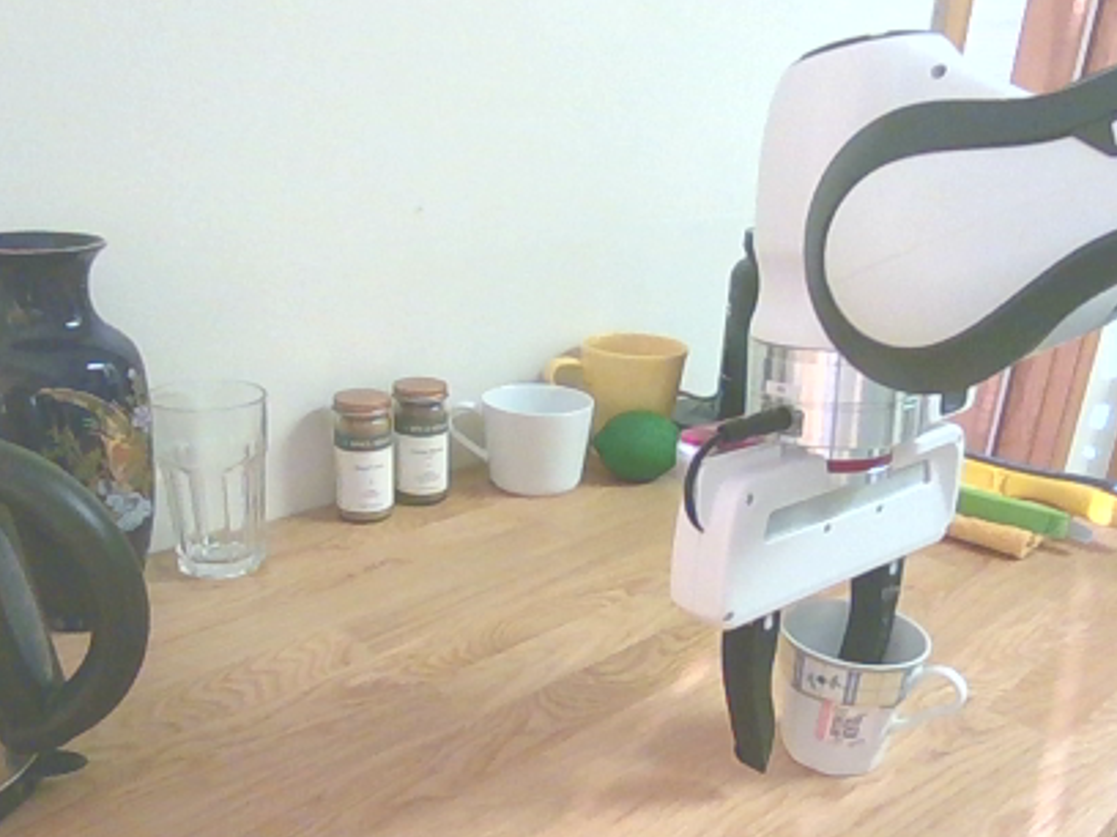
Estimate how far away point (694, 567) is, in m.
0.502
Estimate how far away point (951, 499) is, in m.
0.599
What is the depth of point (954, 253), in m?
0.350
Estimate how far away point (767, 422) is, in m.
0.501
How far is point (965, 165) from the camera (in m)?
0.346
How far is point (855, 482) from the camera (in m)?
0.542
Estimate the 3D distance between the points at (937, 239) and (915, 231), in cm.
0.8
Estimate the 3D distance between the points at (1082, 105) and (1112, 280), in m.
0.054
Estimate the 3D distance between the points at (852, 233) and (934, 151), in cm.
3.6
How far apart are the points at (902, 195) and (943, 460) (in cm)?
25.6
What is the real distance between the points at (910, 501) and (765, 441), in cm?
11.8
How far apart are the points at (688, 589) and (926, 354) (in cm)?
17.3
